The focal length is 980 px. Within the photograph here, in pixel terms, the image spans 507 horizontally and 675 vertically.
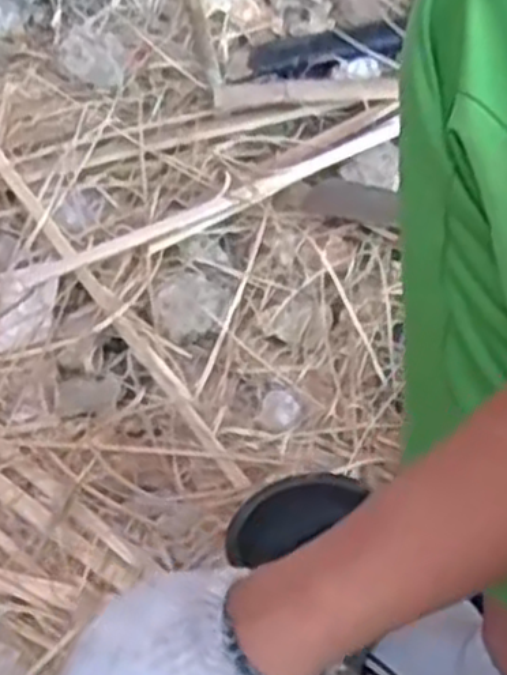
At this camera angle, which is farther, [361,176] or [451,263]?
[361,176]

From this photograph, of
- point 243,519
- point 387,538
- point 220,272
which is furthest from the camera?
point 220,272

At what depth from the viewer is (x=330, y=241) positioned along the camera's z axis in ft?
2.801

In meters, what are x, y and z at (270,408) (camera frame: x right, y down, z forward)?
(0.014, 0.059, 0.811)

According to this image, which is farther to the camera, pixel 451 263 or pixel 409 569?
pixel 451 263

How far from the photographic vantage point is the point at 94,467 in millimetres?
769

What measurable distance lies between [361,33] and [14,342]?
42.9cm

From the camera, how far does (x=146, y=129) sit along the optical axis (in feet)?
3.021

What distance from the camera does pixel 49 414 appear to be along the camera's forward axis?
0.814m

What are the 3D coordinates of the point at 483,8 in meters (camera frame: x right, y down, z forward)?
(0.099, -0.141, 0.427)

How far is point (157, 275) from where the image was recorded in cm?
85.7

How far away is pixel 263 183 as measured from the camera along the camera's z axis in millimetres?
856

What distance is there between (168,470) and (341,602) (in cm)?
43.2

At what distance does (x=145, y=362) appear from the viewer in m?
0.824

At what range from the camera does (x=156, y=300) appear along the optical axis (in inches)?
33.13

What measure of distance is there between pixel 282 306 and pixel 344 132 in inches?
7.09

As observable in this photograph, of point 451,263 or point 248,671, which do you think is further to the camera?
point 451,263

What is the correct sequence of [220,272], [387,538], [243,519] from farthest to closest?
[220,272] → [243,519] → [387,538]

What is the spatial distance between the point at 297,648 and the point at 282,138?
2.030ft

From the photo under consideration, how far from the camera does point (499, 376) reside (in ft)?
1.682

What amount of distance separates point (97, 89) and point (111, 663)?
67.6 centimetres

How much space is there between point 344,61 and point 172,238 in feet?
0.857

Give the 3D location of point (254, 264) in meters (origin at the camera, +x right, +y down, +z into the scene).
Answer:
(0.001, -0.063, 0.859)
